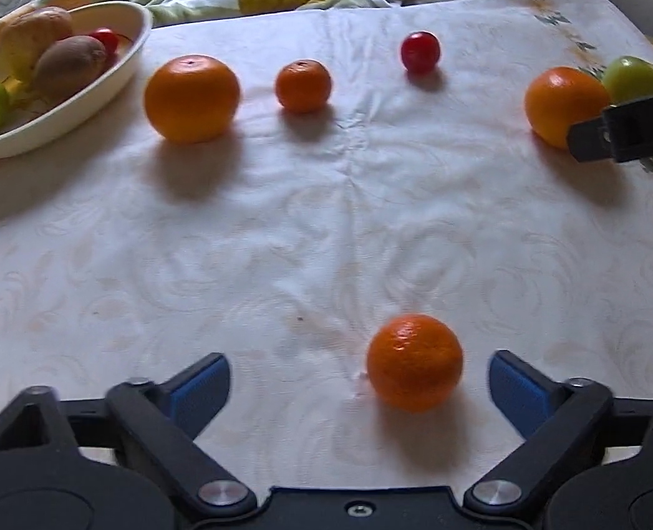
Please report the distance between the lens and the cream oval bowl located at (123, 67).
276 mm
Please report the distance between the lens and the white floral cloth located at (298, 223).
229 mm
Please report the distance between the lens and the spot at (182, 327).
200 mm
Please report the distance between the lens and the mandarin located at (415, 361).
157 mm
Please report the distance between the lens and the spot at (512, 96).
282 mm
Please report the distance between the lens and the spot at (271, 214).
233 mm
